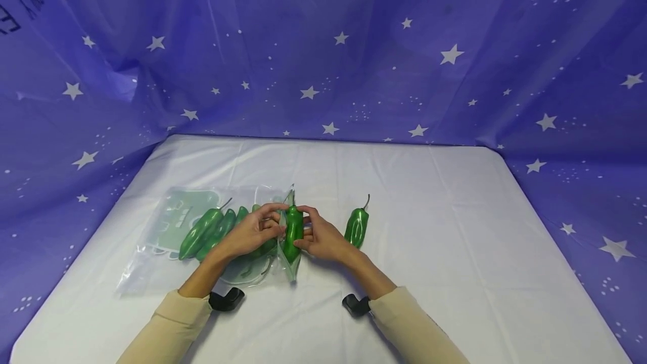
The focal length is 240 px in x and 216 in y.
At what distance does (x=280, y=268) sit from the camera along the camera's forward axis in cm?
45.9

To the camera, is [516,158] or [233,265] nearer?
[233,265]

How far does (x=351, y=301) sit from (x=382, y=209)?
24.2 cm

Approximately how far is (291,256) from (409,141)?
1.606 ft

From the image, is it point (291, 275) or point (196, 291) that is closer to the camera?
point (196, 291)

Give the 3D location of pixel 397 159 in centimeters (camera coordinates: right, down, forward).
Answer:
(21.1, -7.3, 68.3)

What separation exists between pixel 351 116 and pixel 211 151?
40.0cm

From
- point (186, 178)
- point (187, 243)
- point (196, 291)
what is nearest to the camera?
point (196, 291)

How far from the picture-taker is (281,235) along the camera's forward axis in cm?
44.2

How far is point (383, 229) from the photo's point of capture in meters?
0.537

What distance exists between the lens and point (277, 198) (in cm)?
56.2

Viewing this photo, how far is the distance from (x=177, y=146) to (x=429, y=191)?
697 millimetres

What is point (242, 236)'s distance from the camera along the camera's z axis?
0.392 m

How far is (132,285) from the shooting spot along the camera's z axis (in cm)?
43.0

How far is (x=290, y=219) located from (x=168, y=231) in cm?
26.3

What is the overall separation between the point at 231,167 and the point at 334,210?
1.003 feet

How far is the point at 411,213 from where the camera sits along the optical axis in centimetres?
56.4

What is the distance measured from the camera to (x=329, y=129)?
0.659 metres

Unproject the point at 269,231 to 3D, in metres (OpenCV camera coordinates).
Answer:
(-0.095, 0.093, 0.406)

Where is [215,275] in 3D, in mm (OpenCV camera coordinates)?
(-171, 162, 371)

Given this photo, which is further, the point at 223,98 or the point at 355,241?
the point at 223,98

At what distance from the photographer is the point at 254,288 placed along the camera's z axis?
1.443 ft

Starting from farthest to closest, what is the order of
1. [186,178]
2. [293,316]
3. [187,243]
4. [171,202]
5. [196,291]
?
[186,178] → [171,202] → [187,243] → [293,316] → [196,291]
